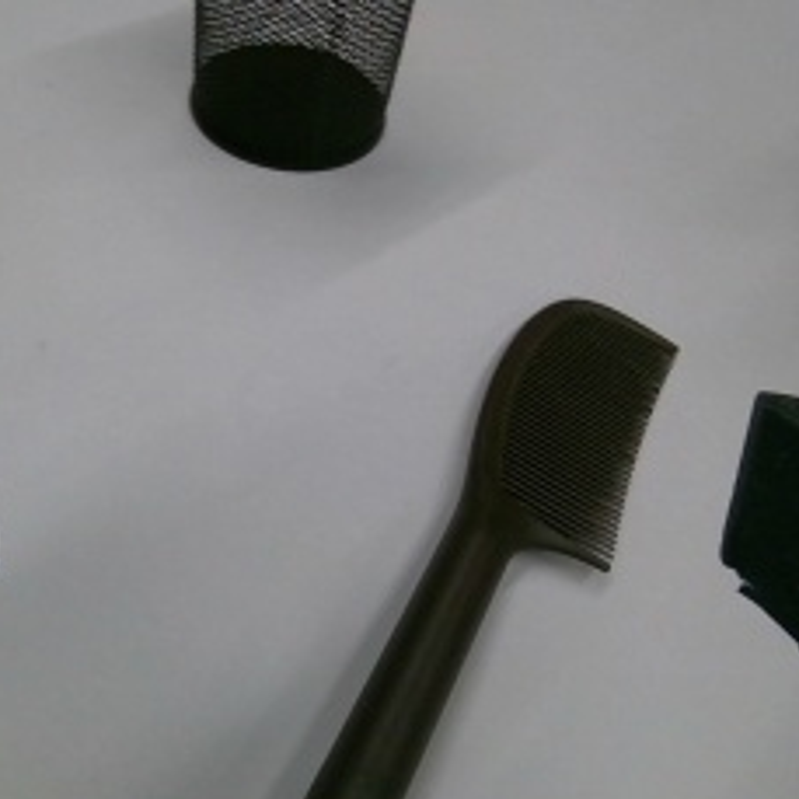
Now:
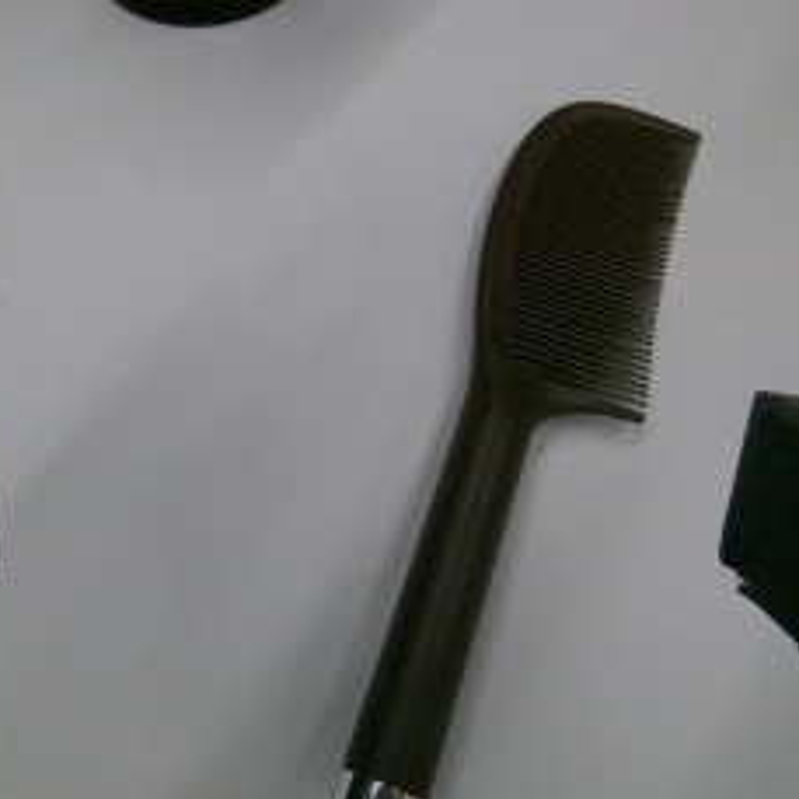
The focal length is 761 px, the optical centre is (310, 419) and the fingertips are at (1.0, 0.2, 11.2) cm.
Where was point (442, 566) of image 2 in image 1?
[414, 655]
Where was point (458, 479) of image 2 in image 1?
[439, 582]
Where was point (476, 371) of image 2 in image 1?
[467, 493]
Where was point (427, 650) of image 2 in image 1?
[390, 730]
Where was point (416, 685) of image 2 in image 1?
[375, 761]
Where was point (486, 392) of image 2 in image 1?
[475, 512]
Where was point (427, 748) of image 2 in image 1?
out of view
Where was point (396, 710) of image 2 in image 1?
[351, 781]
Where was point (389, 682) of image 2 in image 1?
[348, 753]
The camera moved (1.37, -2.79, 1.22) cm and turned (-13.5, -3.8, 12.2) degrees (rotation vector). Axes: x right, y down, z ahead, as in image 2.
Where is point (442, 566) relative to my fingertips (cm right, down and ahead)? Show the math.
In image 1: (414, 655)
Lens distortion: small
Without the rotation = (414, 655) rotated by (13.5, 3.8, -12.2) degrees = (488, 440)
Shift in y = 440 - 566 = -126 px
Pixels from centre = 440 - 419 = 21 px
Depth = (focal length × move down - pixels from centre × move ahead) / shift = (761 × (-2.79) - 21 × 1.22) / (-126) = (-2123.19 - 25.62) / (-126) = -2148.81 / (-126) = 17.1 cm
Right of the camera = (x - centre x) × depth / focal length = (442 - 310) × 17.1 / 761 = 3.0 cm
Down from the camera = (y - centre y) × depth / focal length = (566 - 419) × 17.1 / 761 = 3.3 cm
From the fingertips = (right, down, depth) - fingertips = (3.0, 3.3, 17.1) - (1.0, 0.2, 11.2) = (2.0, 3.1, 5.9) cm
Between the fingers? no
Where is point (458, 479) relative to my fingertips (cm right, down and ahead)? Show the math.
In image 1: (439, 582)
Lens distortion: small
Without the rotation = (439, 582) rotated by (13.5, 3.8, -12.2) degrees = (501, 367)
Shift in y = 367 - 479 = -112 px
Pixels from centre = 367 - 419 = -52 px
Depth = (focal length × move down - pixels from centre × move ahead) / shift = (761 × (-2.79) - (-52) × 1.22) / (-112) = (-2123.19 - (-63.44)) / (-112) = -2059.75 / (-112) = 18.4 cm
Right of the camera = (x - centre x) × depth / focal length = (458 - 310) × 18.4 / 761 = 3.6 cm
Down from the camera = (y - centre y) × depth / focal length = (479 - 419) × 18.4 / 761 = 1.5 cm
From the fingertips = (right, down, depth) - fingertips = (3.6, 1.5, 18.4) - (1.0, 0.2, 11.2) = (2.6, 1.3, 7.2) cm
Between the fingers? no
